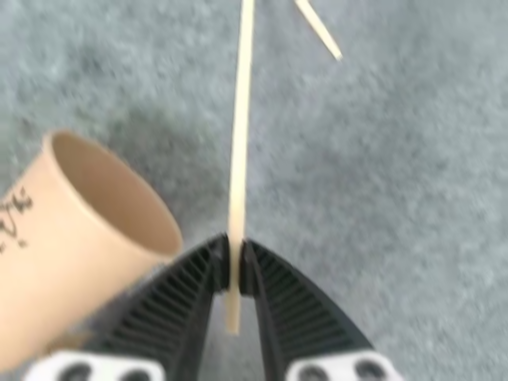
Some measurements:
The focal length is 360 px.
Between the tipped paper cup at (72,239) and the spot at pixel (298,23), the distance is 16 cm.
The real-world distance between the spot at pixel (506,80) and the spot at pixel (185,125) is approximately 21 cm.
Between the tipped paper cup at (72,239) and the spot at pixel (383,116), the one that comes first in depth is the tipped paper cup at (72,239).
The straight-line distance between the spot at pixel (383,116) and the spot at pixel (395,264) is 9 cm.
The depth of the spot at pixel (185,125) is 20 cm.
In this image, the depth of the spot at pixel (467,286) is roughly 24 cm.
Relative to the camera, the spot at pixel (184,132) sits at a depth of 20 cm.
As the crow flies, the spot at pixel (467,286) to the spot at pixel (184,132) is 21 cm.
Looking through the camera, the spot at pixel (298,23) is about 20 cm away.
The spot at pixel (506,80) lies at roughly 23 cm from the camera.
